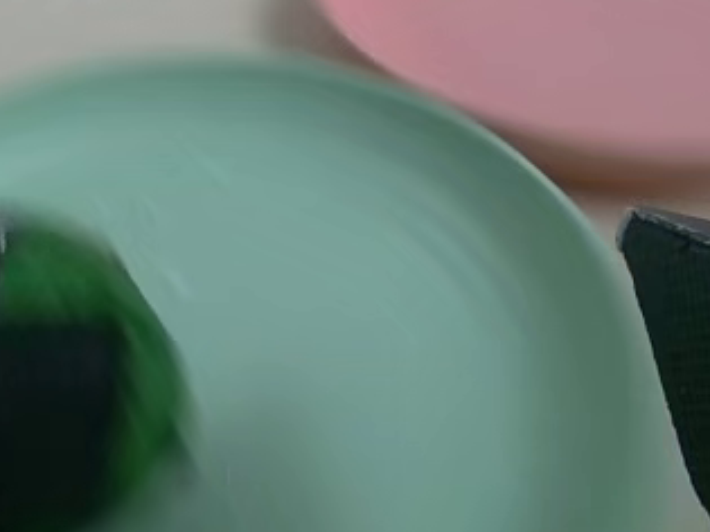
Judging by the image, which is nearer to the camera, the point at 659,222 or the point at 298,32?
the point at 659,222

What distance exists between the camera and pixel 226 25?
0.293m

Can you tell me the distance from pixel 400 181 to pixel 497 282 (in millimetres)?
40

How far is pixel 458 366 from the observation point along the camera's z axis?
193 mm

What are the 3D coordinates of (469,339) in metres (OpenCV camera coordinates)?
(0.024, 0.015, 0.197)

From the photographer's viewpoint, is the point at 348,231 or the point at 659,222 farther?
the point at 348,231

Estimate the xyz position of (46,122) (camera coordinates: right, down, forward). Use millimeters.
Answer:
(-87, -40, 239)

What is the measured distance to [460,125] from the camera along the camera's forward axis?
0.221m

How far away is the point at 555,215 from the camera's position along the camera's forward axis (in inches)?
7.95

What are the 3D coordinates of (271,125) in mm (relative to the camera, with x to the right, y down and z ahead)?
(-23, -39, 243)

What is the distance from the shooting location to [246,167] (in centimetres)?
23.5

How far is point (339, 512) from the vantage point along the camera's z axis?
171mm

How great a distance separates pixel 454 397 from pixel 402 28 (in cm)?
14.1

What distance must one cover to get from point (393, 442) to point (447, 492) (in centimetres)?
1.4

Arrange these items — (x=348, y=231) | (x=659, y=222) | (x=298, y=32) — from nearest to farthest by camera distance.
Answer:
(x=659, y=222), (x=348, y=231), (x=298, y=32)

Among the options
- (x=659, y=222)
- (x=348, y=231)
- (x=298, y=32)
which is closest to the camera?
(x=659, y=222)

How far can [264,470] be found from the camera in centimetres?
17.6

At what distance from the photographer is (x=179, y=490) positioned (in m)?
0.172

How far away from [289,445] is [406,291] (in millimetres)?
47

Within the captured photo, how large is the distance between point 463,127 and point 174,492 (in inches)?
4.31

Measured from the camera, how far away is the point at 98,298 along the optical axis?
152mm

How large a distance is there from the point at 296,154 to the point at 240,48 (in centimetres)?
6.6
